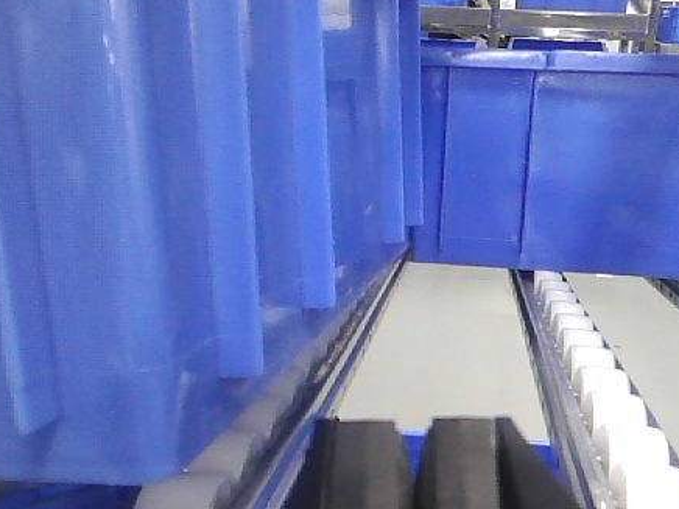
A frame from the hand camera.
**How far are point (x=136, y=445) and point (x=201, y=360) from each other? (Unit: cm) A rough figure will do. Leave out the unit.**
3

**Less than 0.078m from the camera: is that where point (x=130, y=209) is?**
No

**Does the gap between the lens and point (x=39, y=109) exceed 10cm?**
Yes

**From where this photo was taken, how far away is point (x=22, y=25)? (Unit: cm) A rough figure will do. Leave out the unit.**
19

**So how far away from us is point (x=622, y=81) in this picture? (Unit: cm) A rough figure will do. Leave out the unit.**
57

